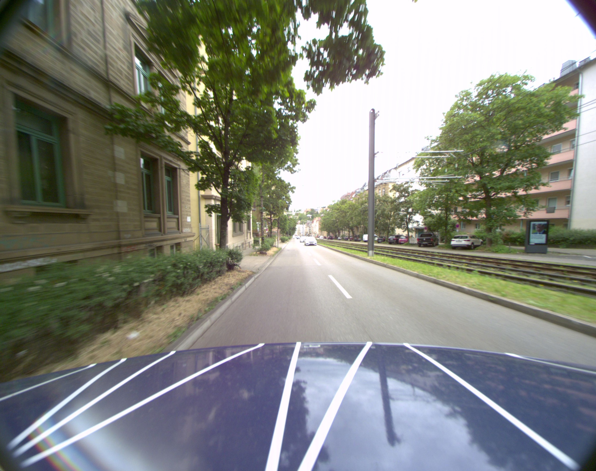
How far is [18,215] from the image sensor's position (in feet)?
12.9

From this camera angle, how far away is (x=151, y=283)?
11.0ft

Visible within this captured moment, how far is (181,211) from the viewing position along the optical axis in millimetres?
9851

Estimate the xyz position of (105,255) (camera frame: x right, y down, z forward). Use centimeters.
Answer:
(-542, 48, 586)

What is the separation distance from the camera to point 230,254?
305 inches

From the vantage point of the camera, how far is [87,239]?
212 inches

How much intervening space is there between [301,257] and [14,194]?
13857mm

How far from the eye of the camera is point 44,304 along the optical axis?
81.3 inches

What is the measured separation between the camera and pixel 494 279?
6798mm

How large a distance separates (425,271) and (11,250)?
37.1 feet

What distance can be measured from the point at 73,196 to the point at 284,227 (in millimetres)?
41846

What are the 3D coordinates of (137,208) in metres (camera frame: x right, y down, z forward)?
(-5.43, -0.98, 7.02)

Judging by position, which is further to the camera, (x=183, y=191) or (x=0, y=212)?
(x=183, y=191)

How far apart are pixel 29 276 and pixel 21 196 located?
167cm

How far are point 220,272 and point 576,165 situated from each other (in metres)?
31.9

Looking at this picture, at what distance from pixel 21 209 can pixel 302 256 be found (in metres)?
14.4

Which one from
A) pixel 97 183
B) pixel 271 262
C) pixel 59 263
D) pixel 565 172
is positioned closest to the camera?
pixel 59 263

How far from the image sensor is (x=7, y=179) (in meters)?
3.91

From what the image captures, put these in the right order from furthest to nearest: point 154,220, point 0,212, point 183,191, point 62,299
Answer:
point 183,191 > point 154,220 > point 0,212 > point 62,299

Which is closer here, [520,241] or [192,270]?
[192,270]

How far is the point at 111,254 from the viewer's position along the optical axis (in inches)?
238

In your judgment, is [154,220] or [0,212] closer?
[0,212]

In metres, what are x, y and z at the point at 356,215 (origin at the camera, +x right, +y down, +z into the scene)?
(14.62, -5.71, 53.06)
